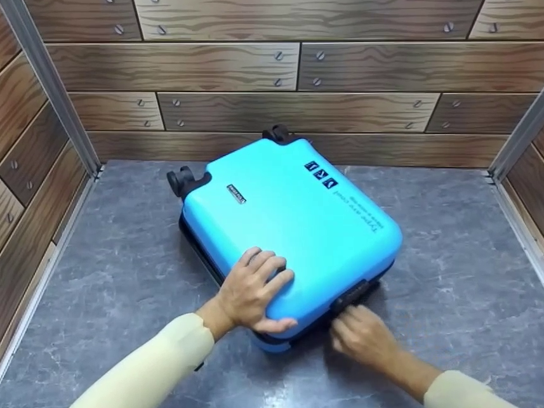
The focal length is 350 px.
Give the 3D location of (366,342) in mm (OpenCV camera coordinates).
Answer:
(151, 223, 574)

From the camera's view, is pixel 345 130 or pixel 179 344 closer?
pixel 179 344

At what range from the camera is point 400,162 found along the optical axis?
3.393ft

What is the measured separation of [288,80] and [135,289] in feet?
1.96

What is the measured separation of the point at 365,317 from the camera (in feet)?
1.98

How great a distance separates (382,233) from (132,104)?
68.5 cm

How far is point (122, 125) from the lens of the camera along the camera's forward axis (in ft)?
3.01

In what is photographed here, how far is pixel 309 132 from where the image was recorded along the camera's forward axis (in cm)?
94.2

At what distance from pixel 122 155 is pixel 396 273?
813mm

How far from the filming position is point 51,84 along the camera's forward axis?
0.80 metres

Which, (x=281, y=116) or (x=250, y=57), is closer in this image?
(x=250, y=57)

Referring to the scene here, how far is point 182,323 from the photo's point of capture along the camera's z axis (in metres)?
0.48

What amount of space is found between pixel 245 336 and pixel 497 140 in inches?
33.71

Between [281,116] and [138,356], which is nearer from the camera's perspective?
[138,356]

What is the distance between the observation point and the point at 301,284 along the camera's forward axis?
0.55 m

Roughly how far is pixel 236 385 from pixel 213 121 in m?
0.62

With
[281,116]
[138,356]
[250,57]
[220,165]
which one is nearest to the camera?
[138,356]

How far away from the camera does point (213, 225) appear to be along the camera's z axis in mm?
621

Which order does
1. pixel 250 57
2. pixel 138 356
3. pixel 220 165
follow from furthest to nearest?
pixel 250 57, pixel 220 165, pixel 138 356

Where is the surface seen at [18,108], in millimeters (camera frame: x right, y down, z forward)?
(-555, -210, 714)

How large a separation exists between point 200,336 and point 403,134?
0.77 metres

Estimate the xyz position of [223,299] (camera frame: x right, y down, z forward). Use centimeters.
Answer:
(-7.6, 14.8, 53.5)

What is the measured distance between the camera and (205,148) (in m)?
0.99
